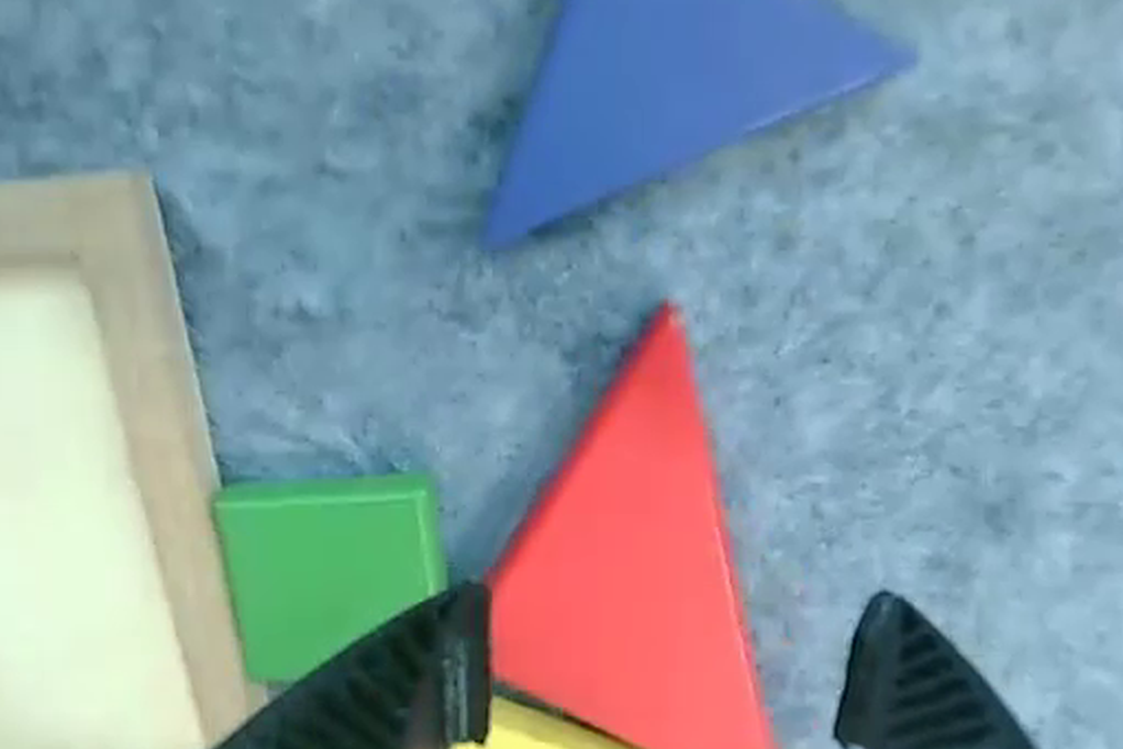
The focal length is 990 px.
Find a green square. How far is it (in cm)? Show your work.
Location: (330, 567)
Endpoints: (228, 590), (442, 549)
Size in pixels = sqrt((442 - 228)^2 + (590 - 549)^2) = 218 px
Actual size ≈ 3.6 cm
Depth = focal length * actual size / size in pixels = 990 * 3.6 / 218 = 16.3 cm
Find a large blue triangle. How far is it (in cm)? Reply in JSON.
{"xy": [669, 62], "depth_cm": 13.2}
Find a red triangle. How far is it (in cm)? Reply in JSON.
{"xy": [629, 559], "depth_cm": 15.8}
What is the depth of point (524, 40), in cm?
14.1
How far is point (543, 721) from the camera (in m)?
0.176
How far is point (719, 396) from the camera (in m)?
0.156
